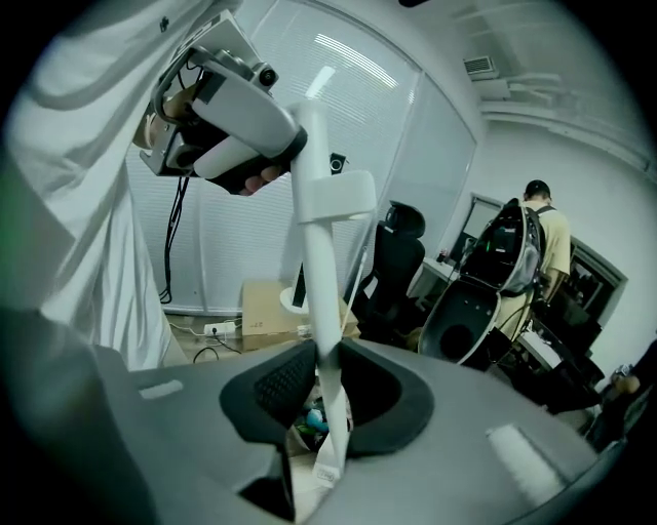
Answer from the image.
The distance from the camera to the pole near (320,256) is 9.9 centimeters.
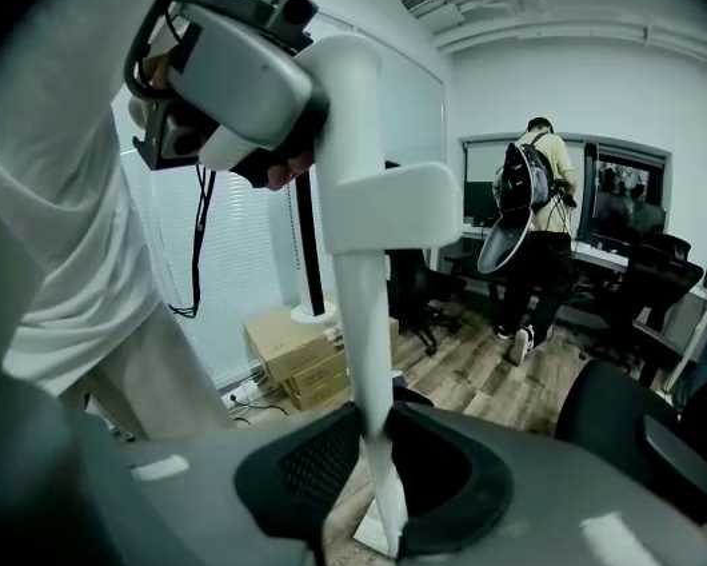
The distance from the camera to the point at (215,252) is 96.7 centimeters.
